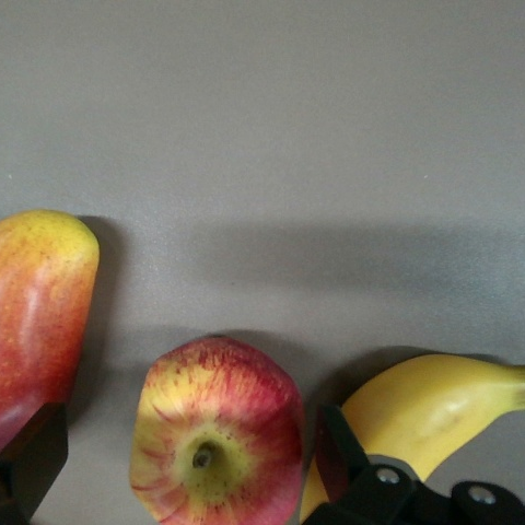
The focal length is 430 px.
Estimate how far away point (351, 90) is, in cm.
19.7
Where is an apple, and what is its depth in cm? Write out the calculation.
Position in the image: (216, 459)
Edges: (135, 428), (301, 434)
Size in the image = sqrt((301 - 135)**2 + (434 - 428)**2) = 166 px
True size ~ 5.9 cm
Distance = focal length * true size / size in the image = 430 * 5.9 / 166 = 15.3 cm
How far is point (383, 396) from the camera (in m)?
0.174
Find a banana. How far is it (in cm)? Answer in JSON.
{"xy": [429, 404], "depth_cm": 16.6}
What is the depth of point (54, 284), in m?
0.168
